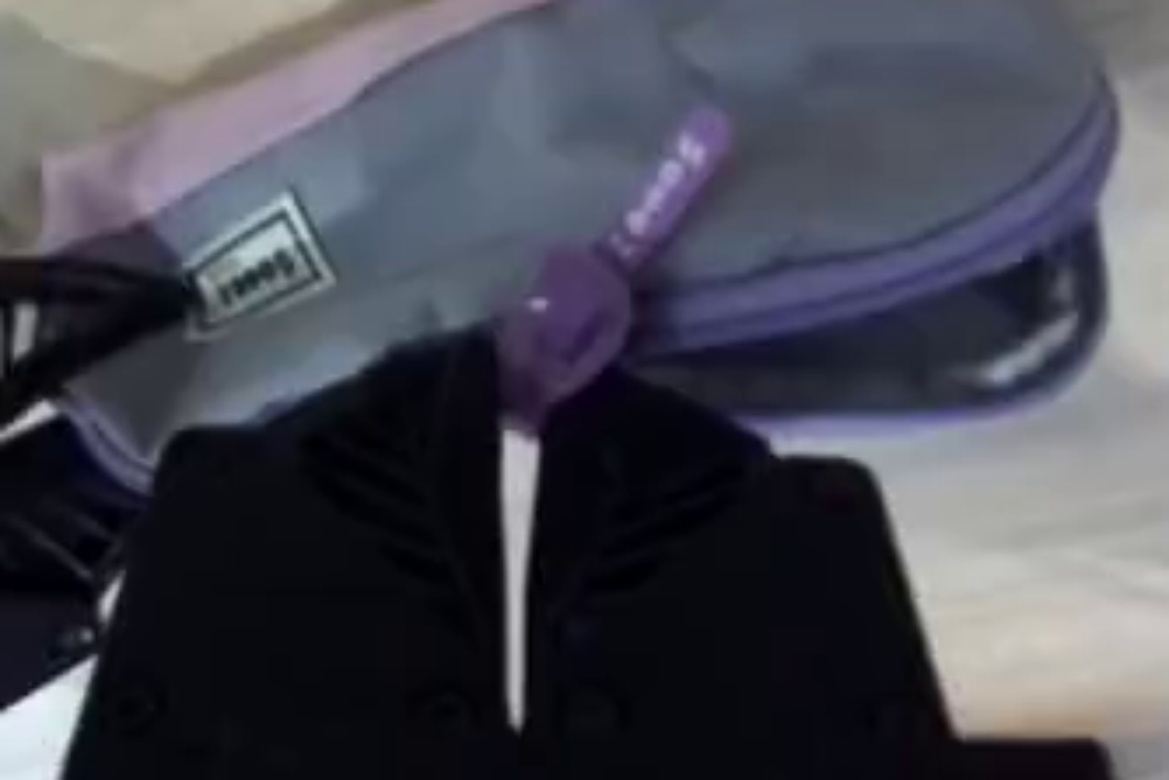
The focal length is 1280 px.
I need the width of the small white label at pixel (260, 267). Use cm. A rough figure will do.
2

